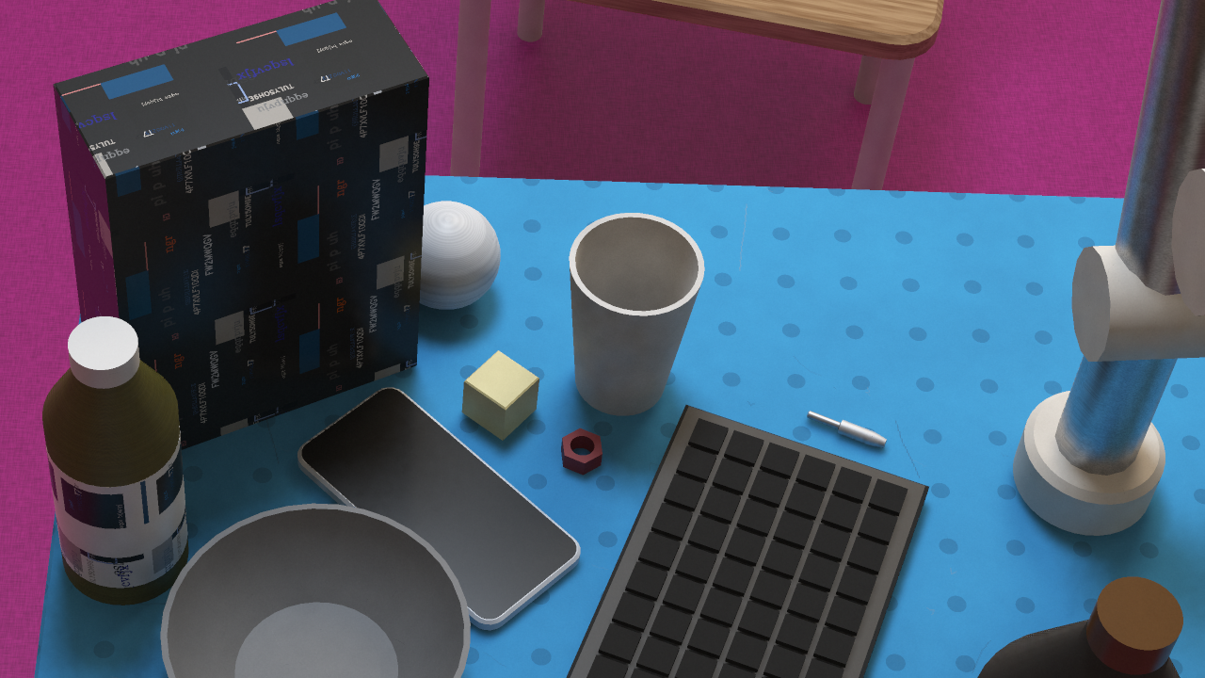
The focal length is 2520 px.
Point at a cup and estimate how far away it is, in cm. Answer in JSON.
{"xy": [633, 280], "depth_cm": 128.8}
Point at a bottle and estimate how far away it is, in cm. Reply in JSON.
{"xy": [116, 468], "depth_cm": 111.5}
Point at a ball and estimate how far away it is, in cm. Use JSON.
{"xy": [457, 255], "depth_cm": 129.0}
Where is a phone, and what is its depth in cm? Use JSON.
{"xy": [442, 502], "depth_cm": 124.3}
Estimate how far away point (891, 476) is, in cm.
126.9
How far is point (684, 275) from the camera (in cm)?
126.3
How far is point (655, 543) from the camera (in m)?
1.23
